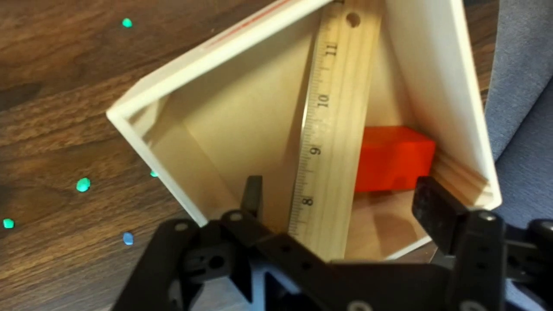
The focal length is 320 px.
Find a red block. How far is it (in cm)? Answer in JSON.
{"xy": [393, 160], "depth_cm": 17.4}
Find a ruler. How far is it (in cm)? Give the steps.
Location: (332, 142)
Opposite edges: (302, 122), (363, 132)
Size in pixels = sqrt((363 - 302)**2 + (132 - 122)**2) = 62 px
Actual size ~ 3.1 cm
Distance = focal length * actual size / size in pixels = 320 * 3.1 / 62 = 16.0 cm
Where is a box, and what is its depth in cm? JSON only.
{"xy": [425, 64], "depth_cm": 15.3}
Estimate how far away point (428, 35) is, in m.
0.138
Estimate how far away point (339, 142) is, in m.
0.157
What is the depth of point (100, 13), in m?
0.151
